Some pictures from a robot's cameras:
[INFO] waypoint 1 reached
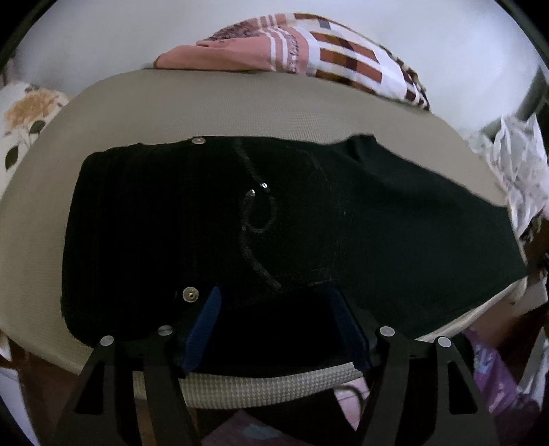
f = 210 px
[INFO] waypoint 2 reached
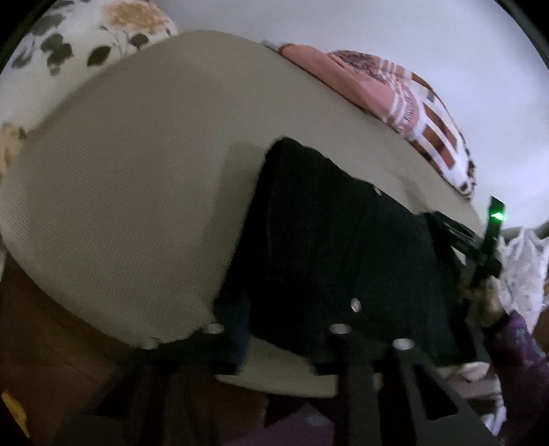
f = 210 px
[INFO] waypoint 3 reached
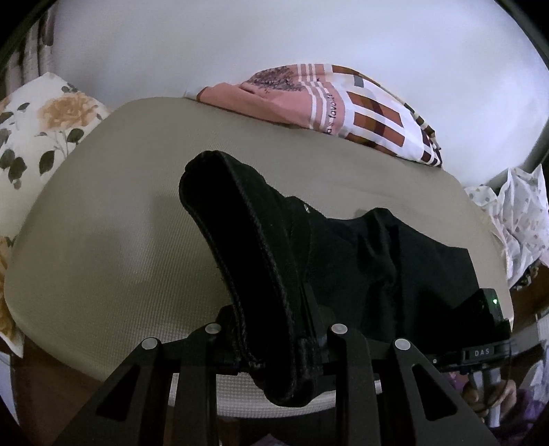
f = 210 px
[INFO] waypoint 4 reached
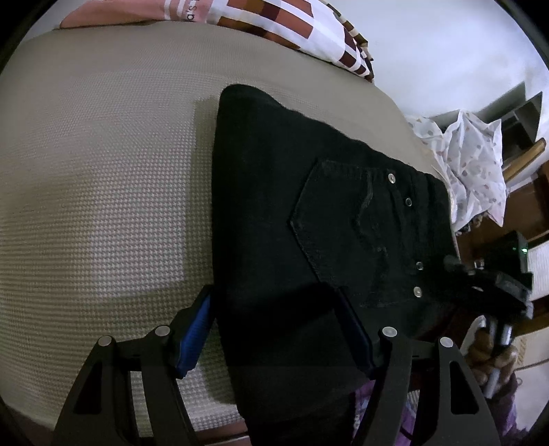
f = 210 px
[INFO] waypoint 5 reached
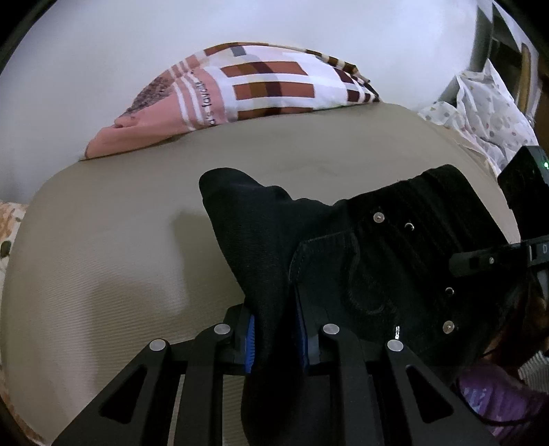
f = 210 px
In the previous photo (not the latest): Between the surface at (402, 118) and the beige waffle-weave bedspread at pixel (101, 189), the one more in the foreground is the beige waffle-weave bedspread at pixel (101, 189).
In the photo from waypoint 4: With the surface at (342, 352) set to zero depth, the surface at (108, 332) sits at -28 millimetres.
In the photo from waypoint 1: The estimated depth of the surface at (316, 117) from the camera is 286 millimetres.
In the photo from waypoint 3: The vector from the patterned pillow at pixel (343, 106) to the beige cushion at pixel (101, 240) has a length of 509 millimetres.
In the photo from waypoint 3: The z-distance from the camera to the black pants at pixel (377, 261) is 240 millimetres.
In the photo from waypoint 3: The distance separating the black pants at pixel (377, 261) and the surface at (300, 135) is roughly 317 millimetres.
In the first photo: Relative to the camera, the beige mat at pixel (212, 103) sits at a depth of 274 millimetres.
